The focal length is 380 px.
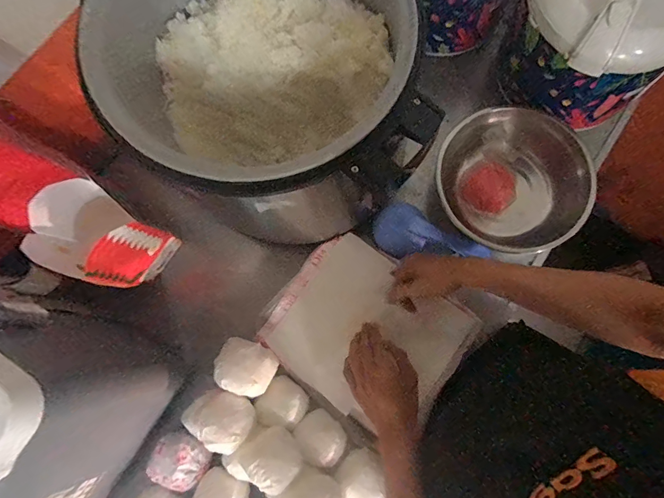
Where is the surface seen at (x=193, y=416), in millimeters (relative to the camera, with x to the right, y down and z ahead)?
(-200, 247, 587)

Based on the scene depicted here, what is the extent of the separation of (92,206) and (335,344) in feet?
1.390

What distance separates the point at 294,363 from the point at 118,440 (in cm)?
25.6

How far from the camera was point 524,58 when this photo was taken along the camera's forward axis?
0.545 meters

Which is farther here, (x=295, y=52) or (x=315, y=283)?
(x=315, y=283)

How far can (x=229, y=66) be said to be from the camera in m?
0.524

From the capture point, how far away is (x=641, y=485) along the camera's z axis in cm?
37.4

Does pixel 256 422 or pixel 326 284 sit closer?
pixel 256 422

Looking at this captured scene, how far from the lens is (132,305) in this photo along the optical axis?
0.629 meters

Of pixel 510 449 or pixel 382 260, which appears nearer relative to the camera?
pixel 510 449

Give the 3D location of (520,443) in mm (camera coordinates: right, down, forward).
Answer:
(235, 241, 450)

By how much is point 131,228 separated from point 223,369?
0.766ft

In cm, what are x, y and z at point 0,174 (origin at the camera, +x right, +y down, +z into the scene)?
(-37.4, -8.5, 47.9)

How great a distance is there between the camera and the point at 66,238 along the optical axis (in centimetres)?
58.8

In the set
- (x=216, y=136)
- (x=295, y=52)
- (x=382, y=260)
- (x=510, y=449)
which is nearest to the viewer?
(x=510, y=449)

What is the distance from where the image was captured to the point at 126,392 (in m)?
0.581

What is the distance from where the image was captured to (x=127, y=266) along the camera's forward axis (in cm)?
59.1

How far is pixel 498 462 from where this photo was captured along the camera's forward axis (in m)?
0.451

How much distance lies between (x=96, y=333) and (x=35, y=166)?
0.754ft

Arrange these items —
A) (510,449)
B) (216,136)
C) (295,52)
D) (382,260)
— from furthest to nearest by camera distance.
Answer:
(382,260), (216,136), (295,52), (510,449)

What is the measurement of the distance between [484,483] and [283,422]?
293 millimetres

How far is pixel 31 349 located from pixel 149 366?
0.478 feet

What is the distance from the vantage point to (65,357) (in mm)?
534
